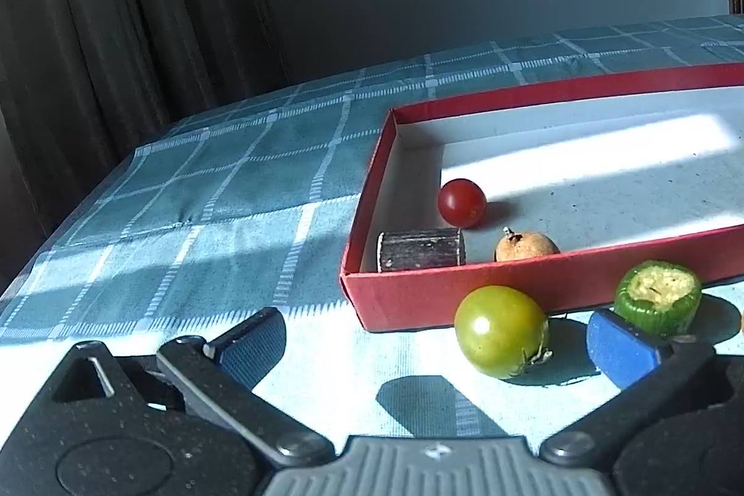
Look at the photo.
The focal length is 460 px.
(1) If I push the cut green fruit located at (658, 297) from its left side, will it move toward the centre or away from the centre of the photo?
Solution: away from the centre
(2) If the cut green fruit located at (658, 297) were nudged slightly leftward in the image, would it get farther sideways from the green tomato located at (503, 333)?
Solution: no
(3) If a background remover erased everything farther away than the nearer of the cherry tomato located at (462, 202) and the cut green fruit located at (658, 297), would the cherry tomato located at (462, 202) be erased?
Solution: yes
(4) If this photo were cropped to just its left half, would most of the green tomato located at (503, 333) survive the crop?
Solution: no
(5) Advising a photographer using on-camera flash on two matching objects: which risks being underexposed, the cut green fruit located at (658, 297) or the cherry tomato located at (462, 202)?
Solution: the cherry tomato
